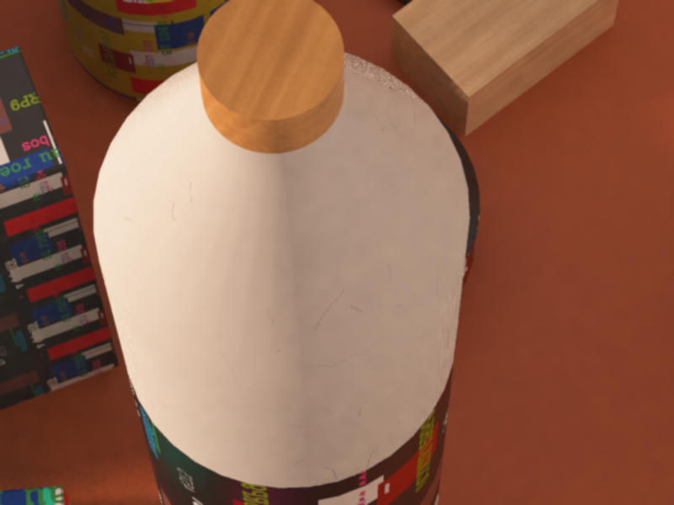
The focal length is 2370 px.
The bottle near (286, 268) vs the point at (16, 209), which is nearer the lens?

the bottle near (286, 268)

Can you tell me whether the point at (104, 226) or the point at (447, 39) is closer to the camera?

the point at (104, 226)

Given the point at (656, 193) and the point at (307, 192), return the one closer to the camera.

the point at (307, 192)

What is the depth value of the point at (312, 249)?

about 513 millimeters

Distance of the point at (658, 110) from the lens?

about 821 millimeters

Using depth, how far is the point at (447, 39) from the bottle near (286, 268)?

about 297 millimeters

